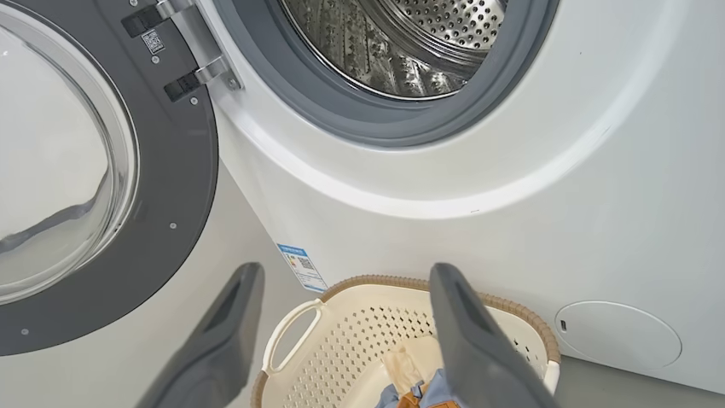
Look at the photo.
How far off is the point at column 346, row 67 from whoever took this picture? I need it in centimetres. about 59.6 cm
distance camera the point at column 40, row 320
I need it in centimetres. about 41.8 cm
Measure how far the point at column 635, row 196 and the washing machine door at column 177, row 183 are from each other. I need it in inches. about 16.1 in
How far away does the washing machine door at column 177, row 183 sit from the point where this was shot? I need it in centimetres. about 44.4 cm
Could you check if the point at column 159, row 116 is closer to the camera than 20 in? yep
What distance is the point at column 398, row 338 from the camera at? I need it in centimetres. about 47.5 cm
